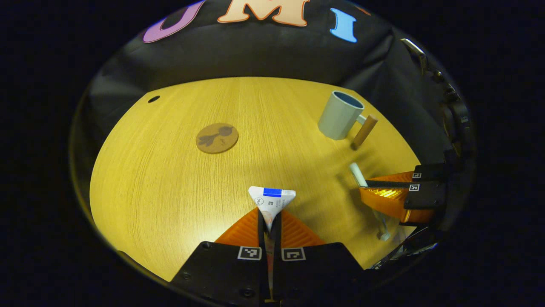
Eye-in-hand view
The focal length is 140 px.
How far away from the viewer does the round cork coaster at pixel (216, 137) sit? approx. 25.7 cm
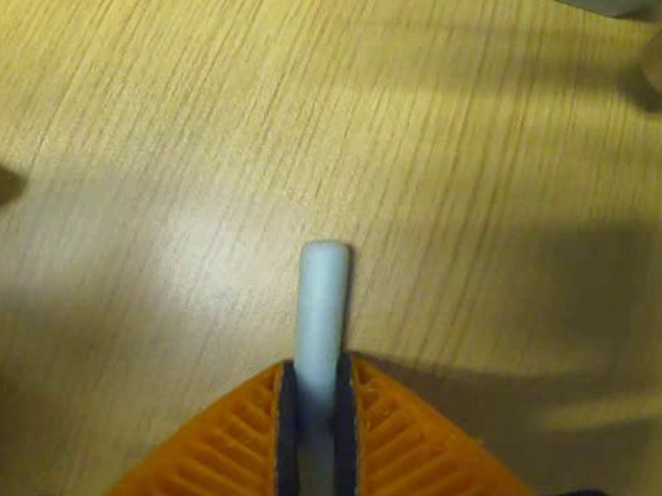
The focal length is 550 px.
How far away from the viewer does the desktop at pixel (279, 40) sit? approx. 15.8 cm
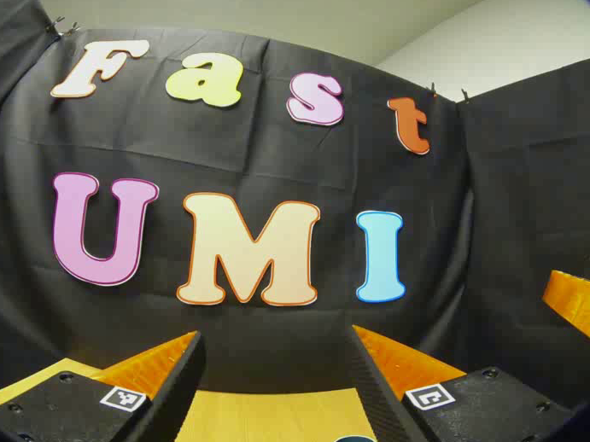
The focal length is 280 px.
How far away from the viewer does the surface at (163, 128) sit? approx. 63.2 cm
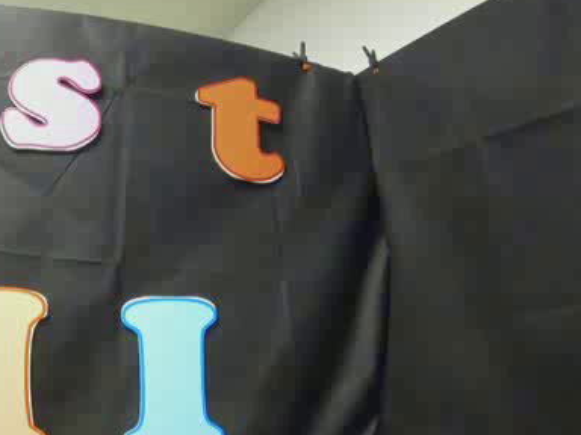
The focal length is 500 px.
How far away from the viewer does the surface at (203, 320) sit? approx. 85.1 cm
